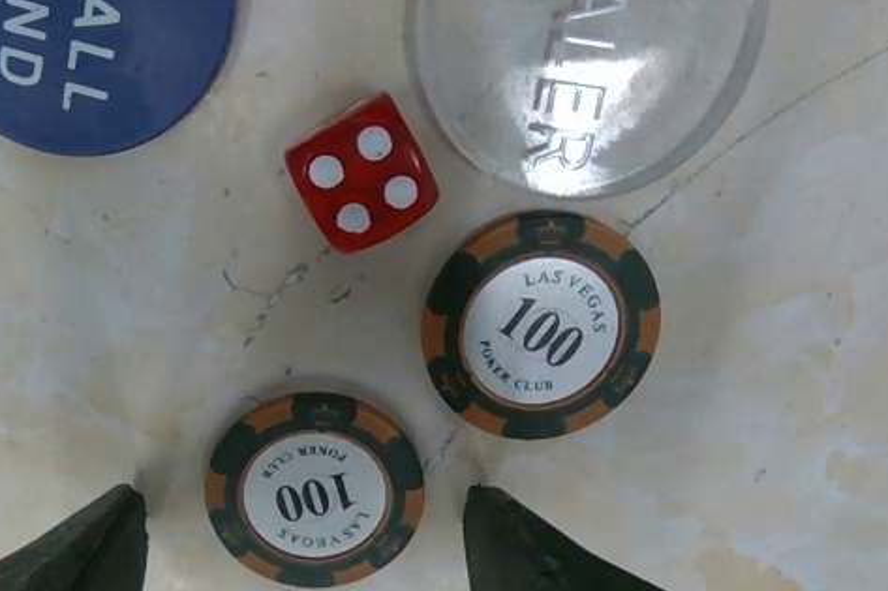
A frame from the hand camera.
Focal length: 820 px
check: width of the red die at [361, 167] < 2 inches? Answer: Yes.
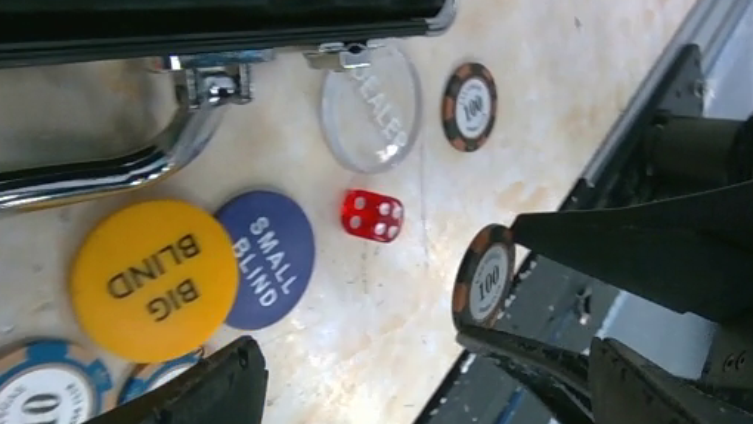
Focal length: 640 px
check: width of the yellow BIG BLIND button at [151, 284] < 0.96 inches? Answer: No.
